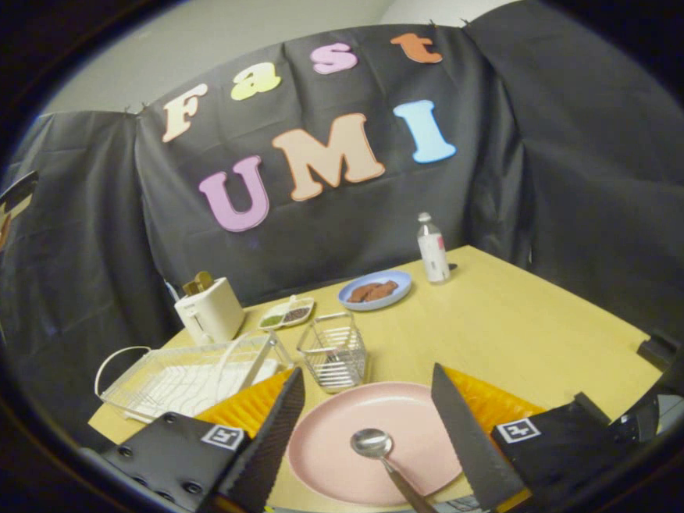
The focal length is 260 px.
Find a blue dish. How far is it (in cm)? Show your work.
Location: (390, 275)
Edge pixels: (340, 301), (411, 280)
Size in the image = √((411 - 340)² + (301 - 280)²) = 74 px
Physical size ≈ 19.5 cm
Depth = focal length · physical size / size in the image = 260 · 19.5 / 74 = 68.5 cm
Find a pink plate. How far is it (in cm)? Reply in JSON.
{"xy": [390, 405], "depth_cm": 28.6}
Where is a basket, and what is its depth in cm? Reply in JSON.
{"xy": [344, 365], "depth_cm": 34.6}
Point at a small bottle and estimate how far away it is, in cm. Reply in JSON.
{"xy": [431, 240], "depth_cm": 58.1}
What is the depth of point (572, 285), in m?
0.74
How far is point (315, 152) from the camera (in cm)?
82.7
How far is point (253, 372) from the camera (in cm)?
31.8
